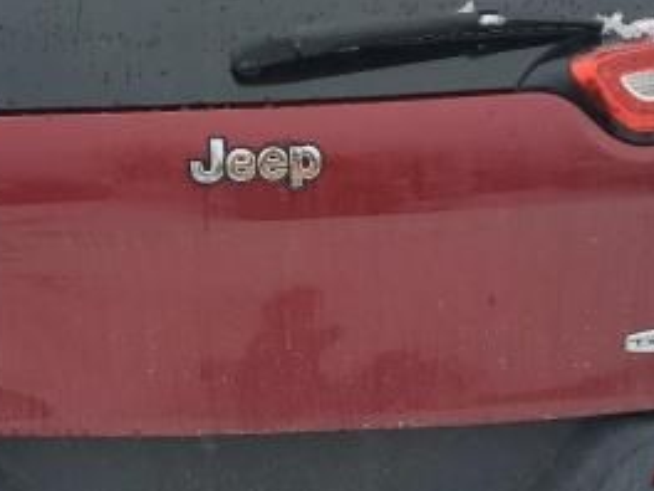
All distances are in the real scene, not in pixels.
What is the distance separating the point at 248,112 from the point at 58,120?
278 millimetres

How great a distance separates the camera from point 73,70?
1.73 m

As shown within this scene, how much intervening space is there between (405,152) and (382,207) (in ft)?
0.28

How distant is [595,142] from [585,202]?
9cm

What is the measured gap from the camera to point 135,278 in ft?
5.73

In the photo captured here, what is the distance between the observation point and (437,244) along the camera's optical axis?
5.75ft

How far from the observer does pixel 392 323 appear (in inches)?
70.3

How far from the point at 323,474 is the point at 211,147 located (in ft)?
1.83

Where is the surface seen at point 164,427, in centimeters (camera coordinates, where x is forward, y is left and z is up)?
(182, 25, -28)

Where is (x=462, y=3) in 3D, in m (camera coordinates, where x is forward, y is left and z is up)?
(1.78, -0.20, 0.36)

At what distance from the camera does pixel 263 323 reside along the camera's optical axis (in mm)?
1771

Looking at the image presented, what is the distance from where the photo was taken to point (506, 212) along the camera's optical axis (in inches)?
68.8

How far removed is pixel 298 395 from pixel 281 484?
0.18 meters

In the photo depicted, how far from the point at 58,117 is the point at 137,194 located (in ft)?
0.53

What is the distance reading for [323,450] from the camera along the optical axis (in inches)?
73.9

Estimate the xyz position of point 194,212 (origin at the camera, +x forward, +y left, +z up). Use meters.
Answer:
(1.71, 0.19, 0.05)

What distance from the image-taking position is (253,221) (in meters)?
1.72

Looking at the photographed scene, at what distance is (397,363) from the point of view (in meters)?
1.80
